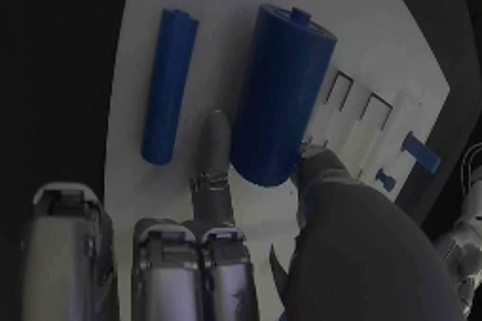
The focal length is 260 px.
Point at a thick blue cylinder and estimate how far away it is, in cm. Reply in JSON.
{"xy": [274, 92], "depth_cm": 10.3}
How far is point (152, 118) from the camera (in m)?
0.10
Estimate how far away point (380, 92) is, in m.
0.20
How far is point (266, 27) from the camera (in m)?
0.09
